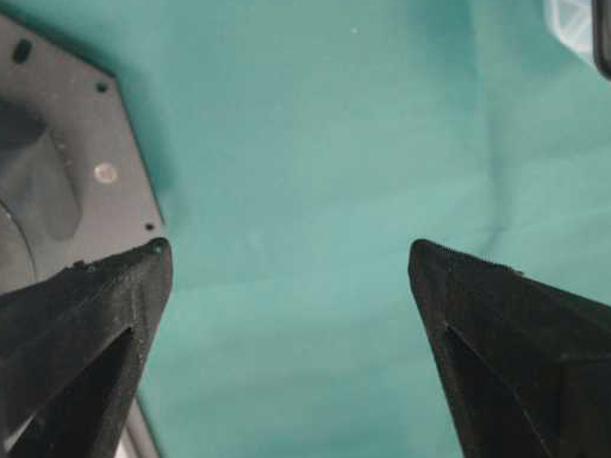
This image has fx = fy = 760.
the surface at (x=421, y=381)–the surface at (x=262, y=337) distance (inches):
4.4
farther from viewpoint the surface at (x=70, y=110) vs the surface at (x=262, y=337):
surface at (x=262, y=337)
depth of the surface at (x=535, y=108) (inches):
16.3
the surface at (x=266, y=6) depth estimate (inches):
14.8
